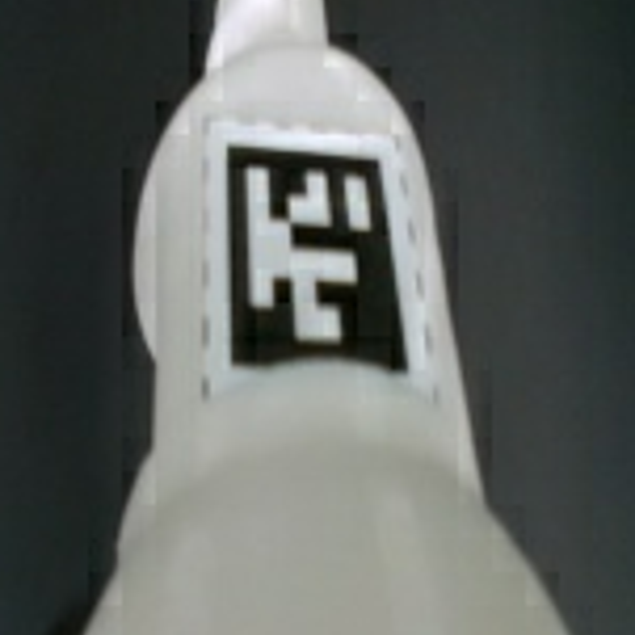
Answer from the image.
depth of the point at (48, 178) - 7.4 inches
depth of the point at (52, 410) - 7.2 inches
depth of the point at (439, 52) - 8.5 inches
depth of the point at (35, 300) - 7.3 inches
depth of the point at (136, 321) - 7.5 inches
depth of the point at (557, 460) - 8.3 inches
